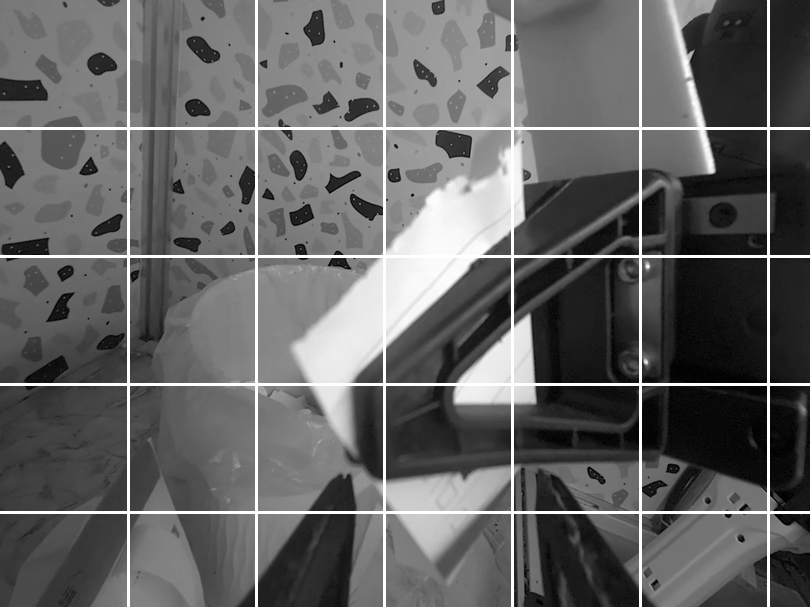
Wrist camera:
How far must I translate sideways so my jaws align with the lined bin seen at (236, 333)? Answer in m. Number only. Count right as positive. -0.24
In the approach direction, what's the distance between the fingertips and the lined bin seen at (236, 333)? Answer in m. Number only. 0.30
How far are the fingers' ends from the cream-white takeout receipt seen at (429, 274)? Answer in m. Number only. 0.06
